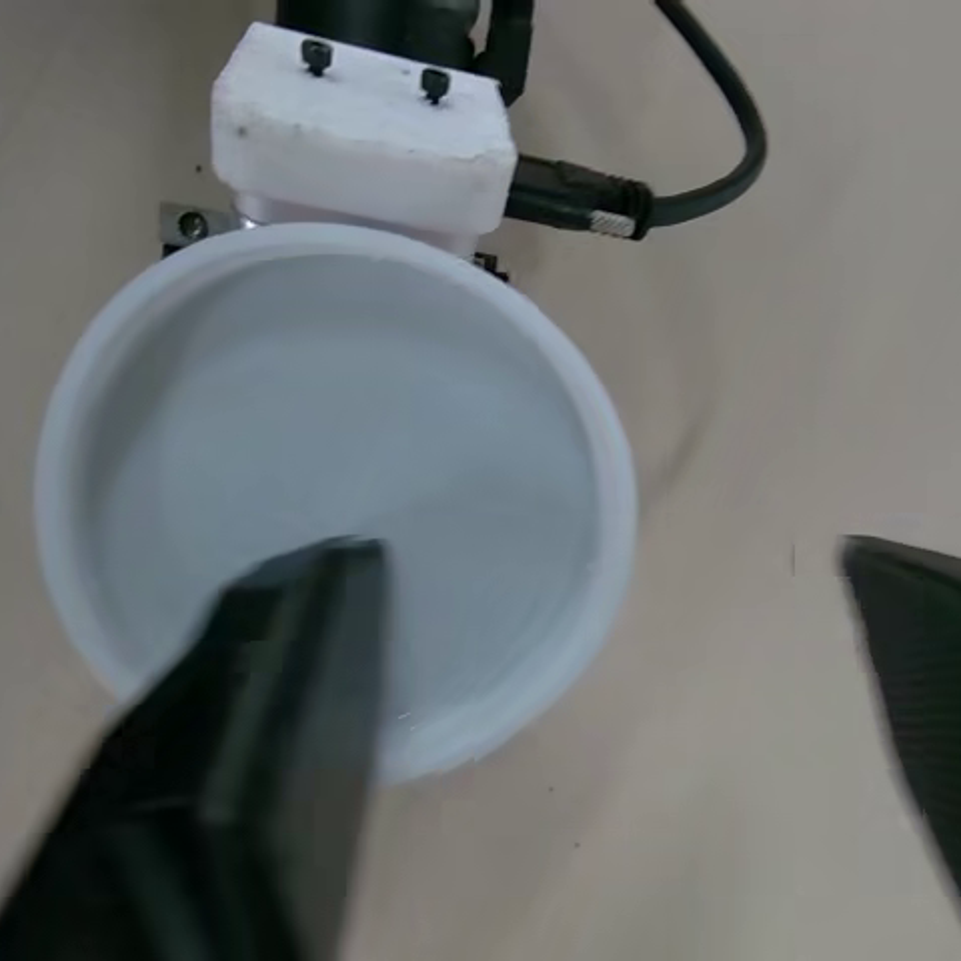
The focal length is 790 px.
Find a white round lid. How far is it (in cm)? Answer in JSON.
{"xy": [331, 483], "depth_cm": 10.1}
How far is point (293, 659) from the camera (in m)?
0.065
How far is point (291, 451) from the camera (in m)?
0.100
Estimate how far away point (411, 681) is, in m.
0.103
